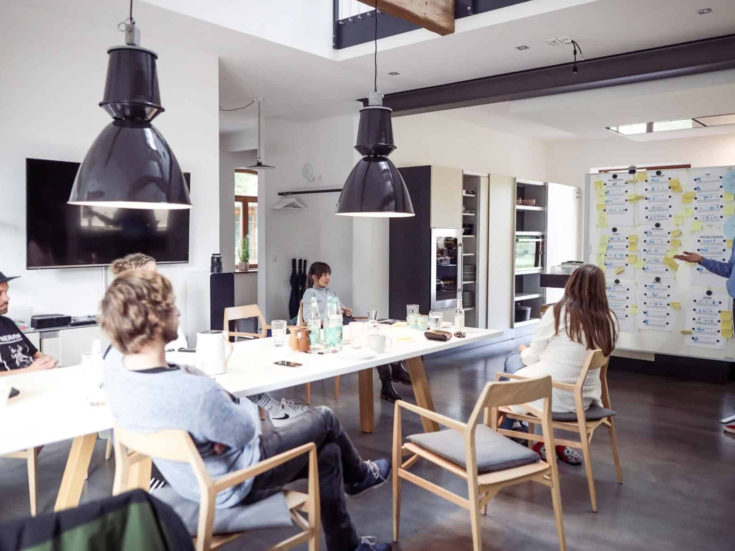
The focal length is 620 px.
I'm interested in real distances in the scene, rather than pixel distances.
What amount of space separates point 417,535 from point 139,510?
73.3 inches

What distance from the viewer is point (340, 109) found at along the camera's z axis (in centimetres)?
687

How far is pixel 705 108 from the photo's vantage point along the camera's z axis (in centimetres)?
564

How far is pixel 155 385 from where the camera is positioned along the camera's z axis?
184cm

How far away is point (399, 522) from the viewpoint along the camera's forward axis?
2.75 meters

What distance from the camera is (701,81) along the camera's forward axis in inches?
185

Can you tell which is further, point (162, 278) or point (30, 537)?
point (162, 278)

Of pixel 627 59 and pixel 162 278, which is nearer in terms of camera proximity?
pixel 162 278

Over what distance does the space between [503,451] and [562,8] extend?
115 inches

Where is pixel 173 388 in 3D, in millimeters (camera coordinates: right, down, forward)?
(-573, 333, 1840)

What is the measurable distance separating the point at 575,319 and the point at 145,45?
371 centimetres

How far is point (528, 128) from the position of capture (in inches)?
331

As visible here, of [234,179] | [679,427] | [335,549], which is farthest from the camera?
[234,179]

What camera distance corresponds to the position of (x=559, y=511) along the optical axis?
2.47 m

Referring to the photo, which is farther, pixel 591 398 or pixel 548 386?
pixel 591 398

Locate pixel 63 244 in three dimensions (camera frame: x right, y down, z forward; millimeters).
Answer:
(-2072, -216, 4247)

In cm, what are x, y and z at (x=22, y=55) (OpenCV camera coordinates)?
(-224, -143, 404)

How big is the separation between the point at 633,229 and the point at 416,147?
2.65m

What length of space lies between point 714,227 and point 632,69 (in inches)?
61.3

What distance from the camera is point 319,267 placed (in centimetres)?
482

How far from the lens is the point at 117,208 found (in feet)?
14.8

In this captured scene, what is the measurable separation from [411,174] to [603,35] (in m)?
2.57

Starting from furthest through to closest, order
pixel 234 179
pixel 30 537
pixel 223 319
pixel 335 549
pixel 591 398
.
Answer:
pixel 234 179 > pixel 223 319 > pixel 591 398 > pixel 335 549 > pixel 30 537
